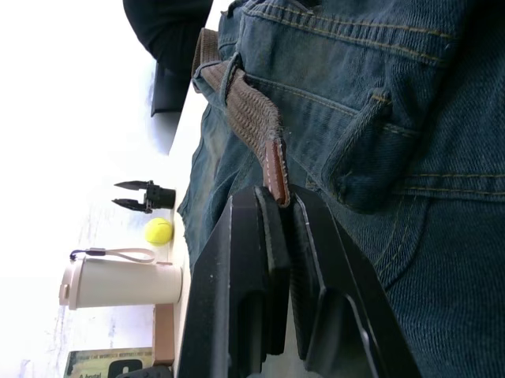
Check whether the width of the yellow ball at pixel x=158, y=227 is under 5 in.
yes
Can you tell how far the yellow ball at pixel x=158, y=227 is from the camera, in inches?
27.7 in
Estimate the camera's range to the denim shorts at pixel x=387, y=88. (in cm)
11.1 cm
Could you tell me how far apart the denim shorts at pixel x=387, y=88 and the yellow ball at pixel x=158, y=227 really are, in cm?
65.9 cm
